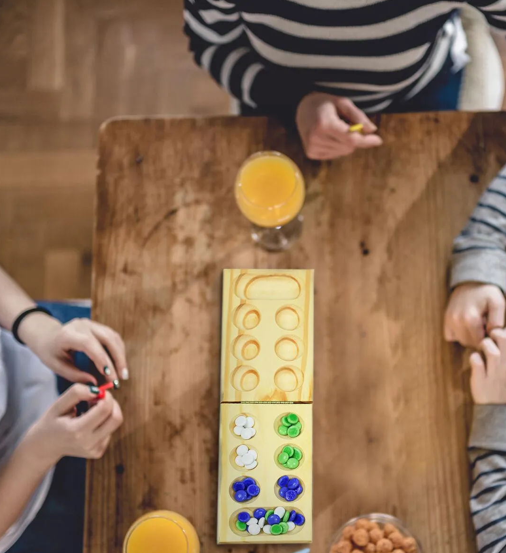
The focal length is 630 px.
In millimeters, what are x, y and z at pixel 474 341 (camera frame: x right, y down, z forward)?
(340, 99, 949)

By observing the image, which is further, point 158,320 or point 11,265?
point 11,265

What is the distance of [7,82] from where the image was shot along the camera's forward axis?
195 cm

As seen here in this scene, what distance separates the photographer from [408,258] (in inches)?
39.7

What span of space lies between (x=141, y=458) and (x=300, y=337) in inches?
12.0

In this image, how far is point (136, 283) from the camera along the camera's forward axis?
103cm

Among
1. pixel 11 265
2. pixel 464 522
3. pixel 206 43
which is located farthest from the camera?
pixel 11 265

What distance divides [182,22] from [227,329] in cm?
126

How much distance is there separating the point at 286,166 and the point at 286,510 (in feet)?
1.74

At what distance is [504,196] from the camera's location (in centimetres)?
98

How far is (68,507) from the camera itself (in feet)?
3.81

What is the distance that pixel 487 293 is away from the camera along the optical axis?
0.94 m

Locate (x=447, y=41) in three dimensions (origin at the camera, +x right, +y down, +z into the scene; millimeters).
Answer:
(367, -442, 1197)

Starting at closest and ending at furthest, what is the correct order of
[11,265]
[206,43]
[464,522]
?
[464,522] → [206,43] → [11,265]

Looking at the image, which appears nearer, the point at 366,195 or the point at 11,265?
the point at 366,195

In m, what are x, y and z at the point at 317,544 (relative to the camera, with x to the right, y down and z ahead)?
(0.10, 0.40, 0.91)

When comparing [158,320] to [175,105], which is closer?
[158,320]

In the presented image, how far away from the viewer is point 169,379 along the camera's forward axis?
99 cm

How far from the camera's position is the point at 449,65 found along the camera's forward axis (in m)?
1.24

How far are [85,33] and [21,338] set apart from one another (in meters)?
1.20

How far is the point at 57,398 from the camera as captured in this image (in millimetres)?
1047

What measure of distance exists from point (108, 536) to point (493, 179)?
82 centimetres

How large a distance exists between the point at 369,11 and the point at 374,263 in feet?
1.27
